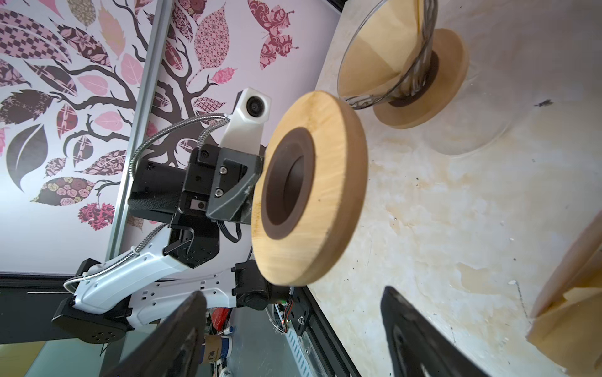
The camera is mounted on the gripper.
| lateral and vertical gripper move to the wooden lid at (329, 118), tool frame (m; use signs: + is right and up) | [0.018, 0.067] |
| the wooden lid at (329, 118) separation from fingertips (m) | 0.078 |
